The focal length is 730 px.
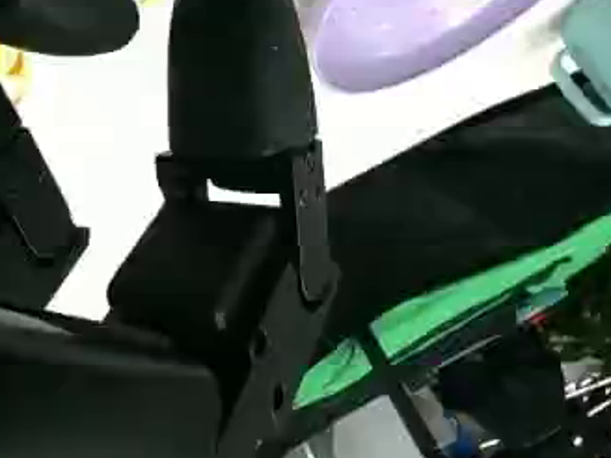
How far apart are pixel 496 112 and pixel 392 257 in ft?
0.983

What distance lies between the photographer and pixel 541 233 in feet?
3.503

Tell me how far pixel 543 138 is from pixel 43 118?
3.050 ft

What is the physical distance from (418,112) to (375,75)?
17.8cm

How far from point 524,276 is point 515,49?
0.674 meters

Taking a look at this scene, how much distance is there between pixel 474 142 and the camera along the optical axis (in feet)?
3.588

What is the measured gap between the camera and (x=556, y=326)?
438.2cm

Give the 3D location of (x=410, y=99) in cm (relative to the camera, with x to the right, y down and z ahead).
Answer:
(7.8, -9.8, 55.7)

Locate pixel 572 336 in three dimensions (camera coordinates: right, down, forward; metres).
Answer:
(1.504, 0.603, 4.330)

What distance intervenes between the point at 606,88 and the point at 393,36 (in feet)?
0.736

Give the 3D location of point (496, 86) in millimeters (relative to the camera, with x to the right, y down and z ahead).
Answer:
(162, -123, 636)

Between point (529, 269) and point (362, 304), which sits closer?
point (362, 304)

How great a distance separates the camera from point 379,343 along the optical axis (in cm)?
105.9

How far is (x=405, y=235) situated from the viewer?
3.313 feet

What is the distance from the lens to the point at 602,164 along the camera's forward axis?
1.112 meters

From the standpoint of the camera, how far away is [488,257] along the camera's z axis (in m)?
1.034

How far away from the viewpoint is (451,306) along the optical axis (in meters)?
1.114

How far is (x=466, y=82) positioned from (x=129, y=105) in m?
0.327

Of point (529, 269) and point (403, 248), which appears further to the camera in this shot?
point (529, 269)

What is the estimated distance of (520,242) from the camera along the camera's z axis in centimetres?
105.5
